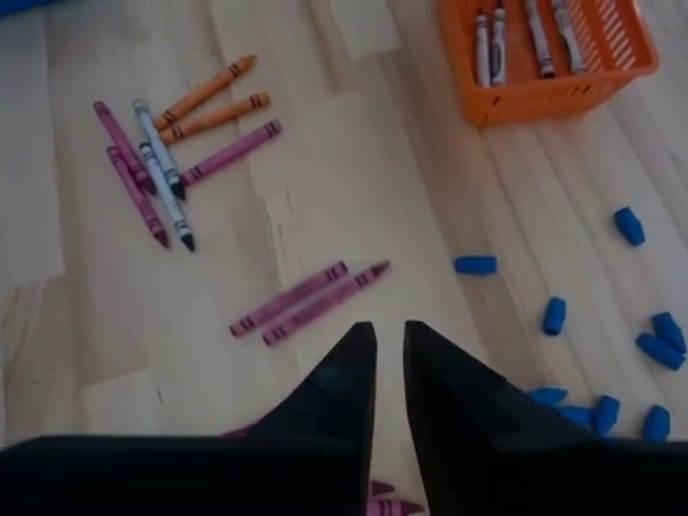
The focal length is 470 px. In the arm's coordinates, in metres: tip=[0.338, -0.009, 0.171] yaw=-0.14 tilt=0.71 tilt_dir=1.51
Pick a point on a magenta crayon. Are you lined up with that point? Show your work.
Magenta crayon: pixel (349, 287)
Where the gripper would land if lowered straight down: (380, 395)
Error right in the image ~ -0.018 m
Error up in the image ~ 0.066 m
Image right, in the arm's axes = (cos(yaw), sin(yaw)) = (cos(-0.14), sin(-0.14)) = (0.990, -0.140)
Image up, in the arm's axes = (-sin(yaw), cos(yaw)) = (0.140, 0.990)
Move = error right * image right + error up * image up = -0.018 * (0.990, -0.140) + 0.066 * (0.140, 0.990) = (-0.009, 0.068) m
New position = tip + move = (0.338, -0.009) + (-0.009, 0.068) = (0.329, 0.059) m
Distance to move = sqrt((-0.009)**2 + 0.068**2) = 0.069 m
Lined up (within 0.02 m)? 0.069 >= 0.02, so no
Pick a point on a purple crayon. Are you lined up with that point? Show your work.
Purple crayon: pixel (247, 144)
Where the gripper would land if lowered straight down: (380, 395)
Error right in the image ~ -0.089 m
Error up in the image ~ 0.169 m
Image right, in the arm's axes = (cos(yaw), sin(yaw)) = (cos(-0.14), sin(-0.14)) = (0.990, -0.140)
Image up, in the arm's axes = (-sin(yaw), cos(yaw)) = (0.140, 0.990)
Move = error right * image right + error up * image up = -0.089 * (0.990, -0.140) + 0.169 * (0.140, 0.990) = (-0.064, 0.180) m
New position = tip + move = (0.338, -0.009) + (-0.064, 0.180) = (0.274, 0.171) m
Distance to move = sqrt((-0.064)**2 + 0.180**2) = 0.191 m
Lined up (within 0.02 m)? 0.191 >= 0.02, so no
